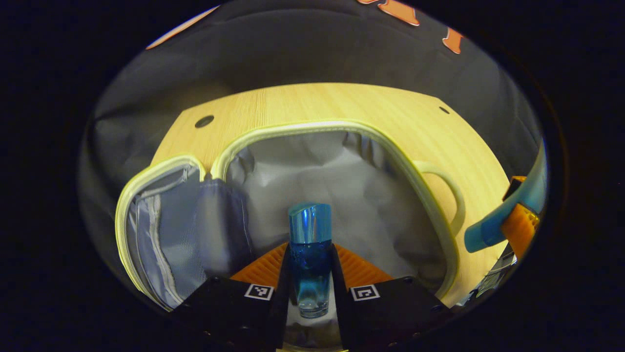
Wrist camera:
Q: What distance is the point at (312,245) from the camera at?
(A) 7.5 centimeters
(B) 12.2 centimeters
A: B
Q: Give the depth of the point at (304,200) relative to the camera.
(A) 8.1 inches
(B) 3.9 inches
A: A
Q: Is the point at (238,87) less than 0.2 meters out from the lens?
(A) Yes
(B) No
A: B
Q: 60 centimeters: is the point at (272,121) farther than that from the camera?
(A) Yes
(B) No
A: B
